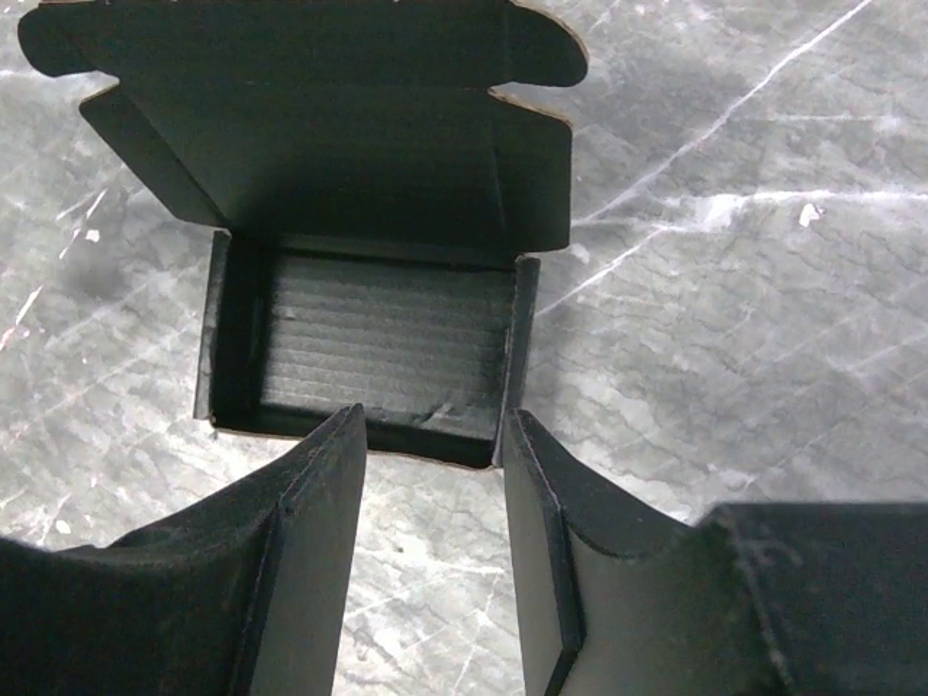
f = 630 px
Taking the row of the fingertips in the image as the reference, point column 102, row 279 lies above it.
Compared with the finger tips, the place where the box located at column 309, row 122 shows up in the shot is higher.
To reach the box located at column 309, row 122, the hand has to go left.
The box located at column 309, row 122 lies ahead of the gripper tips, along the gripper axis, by 9.0 cm.
